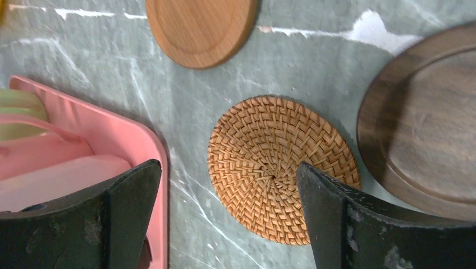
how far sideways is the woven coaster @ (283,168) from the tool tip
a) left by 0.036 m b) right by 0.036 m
b)

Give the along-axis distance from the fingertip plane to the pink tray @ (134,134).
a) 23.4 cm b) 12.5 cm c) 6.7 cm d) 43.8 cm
c)

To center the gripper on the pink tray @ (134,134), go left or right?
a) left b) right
a)

